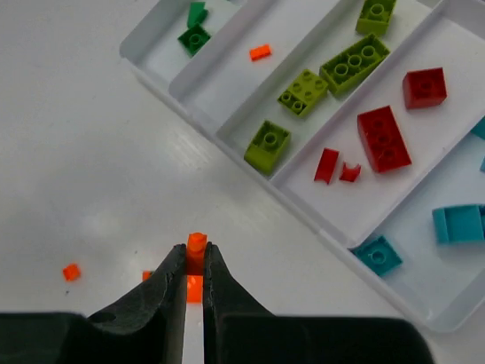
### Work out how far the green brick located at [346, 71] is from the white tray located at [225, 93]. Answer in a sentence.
The vector from the green brick located at [346, 71] to the white tray located at [225, 93] has a length of 134 mm.

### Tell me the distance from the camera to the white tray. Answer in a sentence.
Along the camera's viewing axis, the white tray is 412 mm out.

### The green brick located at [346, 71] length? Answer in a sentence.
Judging from the image, the green brick located at [346, 71] is about 68 mm long.

